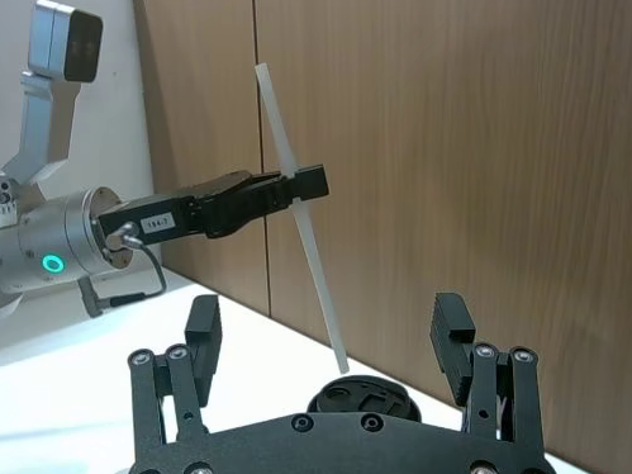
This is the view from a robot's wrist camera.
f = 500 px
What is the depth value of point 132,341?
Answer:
approximately 72.0 centimeters
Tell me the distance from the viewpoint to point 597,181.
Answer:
approximately 39.8 centimeters
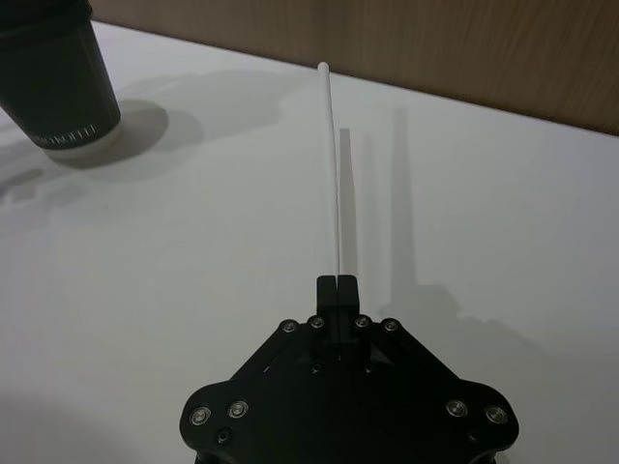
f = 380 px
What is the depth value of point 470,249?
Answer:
approximately 23.8 centimeters
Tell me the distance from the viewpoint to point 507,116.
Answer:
approximately 31.0 centimeters
